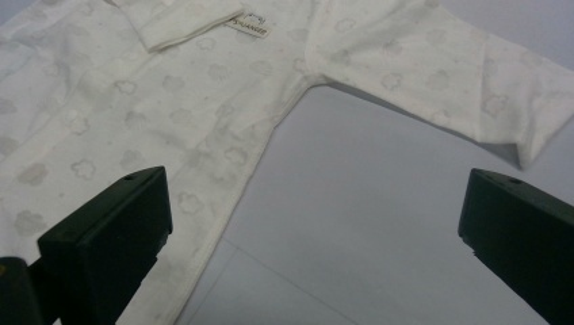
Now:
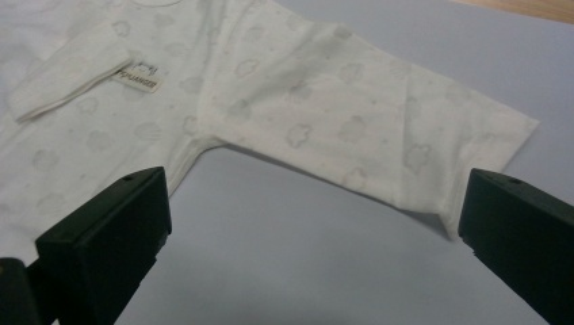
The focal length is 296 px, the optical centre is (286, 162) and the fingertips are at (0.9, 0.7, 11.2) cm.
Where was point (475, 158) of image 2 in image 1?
[545, 109]
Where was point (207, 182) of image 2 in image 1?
[315, 110]
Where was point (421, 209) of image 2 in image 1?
[500, 141]
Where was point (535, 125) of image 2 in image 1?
out of view
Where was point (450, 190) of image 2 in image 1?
[526, 127]
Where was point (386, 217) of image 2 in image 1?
[465, 148]
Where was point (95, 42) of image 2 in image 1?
out of view
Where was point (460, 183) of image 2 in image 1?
[533, 125]
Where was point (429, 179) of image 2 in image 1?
[506, 120]
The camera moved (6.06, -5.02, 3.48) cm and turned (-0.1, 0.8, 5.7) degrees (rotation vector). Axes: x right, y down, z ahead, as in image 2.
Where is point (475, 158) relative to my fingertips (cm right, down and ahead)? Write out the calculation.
In image 1: (545, 109)
Lens distortion: small
Corrected for the turn = (545, 109) rotated by (0.1, -0.8, -5.7) degrees = (531, 84)
Shift in y = 84 − 158 = -74 px
Pixels from centre = 84 − 162 = -78 px
Depth = (focal length × move down − pixels from centre × move ahead) ÷ shift = (296 × (-5.02) − (-78) × 3.48) ÷ (-74) = (-1485.92 − (-271.44)) ÷ (-74) = -1214.48 ÷ (-74) = 16.4 cm
Right of the camera ≈ 10.6 cm
Down from the camera ≈ -0.2 cm
Offset = (right, down, depth) − fingertips = (10.6, -0.2, 16.4) − (0.9, 0.7, 11.2) = (9.7, -0.9, 5.2) cm
Is that point where the fingertips would close? no
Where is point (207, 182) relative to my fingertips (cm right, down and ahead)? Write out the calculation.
In image 1: (315, 110)
Lens distortion: small
Corrected for the turn = (315, 110) rotated by (0.1, -0.8, -5.7) degrees = (306, 107)
Shift in x = 306 − 207 = 99 px
Pixels from centre = 306 − 286 = 20 px
Depth = (focal length × move right − pixels from centre × move ahead) ÷ shift = (296 × 6.06 − 20 × 3.48) ÷ 99 = (1793.76 − 69.6) ÷ 99 = 1724.16 ÷ 99 = 17.4 cm
Right of the camera = (x − centre x) × depth ÷ focal length = (207 − 286) × 17.4 ÷ 296 = -4.6 cm
Down from the camera = (y − centre y) × depth ÷ focal length = (182 − 162) × 17.4 ÷ 296 = 1.2 cm
Offset = (right, down, depth) − fingertips = (-4.6, 1.2, 17.4) − (0.9, 0.7, 11.2) = (-5.5, 0.5, 6.2) cm
Is that point where the fingertips would close? no
